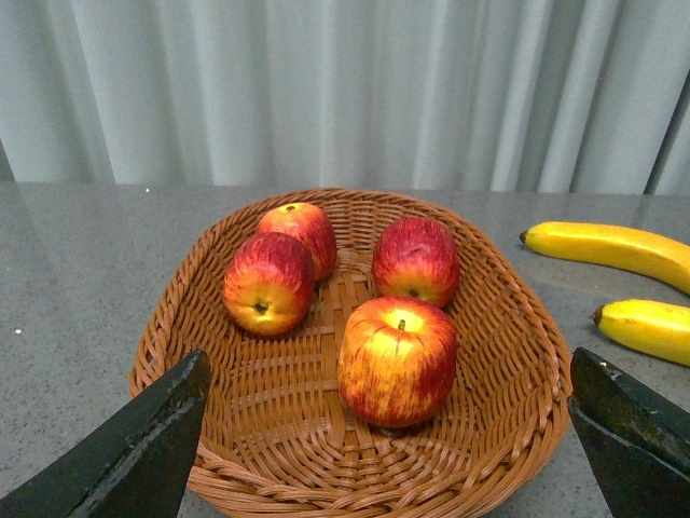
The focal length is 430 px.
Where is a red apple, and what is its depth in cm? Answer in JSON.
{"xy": [415, 263], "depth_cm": 31.5}
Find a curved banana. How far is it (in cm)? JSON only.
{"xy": [643, 253], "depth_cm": 42.8}
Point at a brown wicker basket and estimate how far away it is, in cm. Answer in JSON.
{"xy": [284, 452], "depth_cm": 23.9}
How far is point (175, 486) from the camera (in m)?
0.08
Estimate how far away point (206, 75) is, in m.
0.57
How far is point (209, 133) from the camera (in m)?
0.62
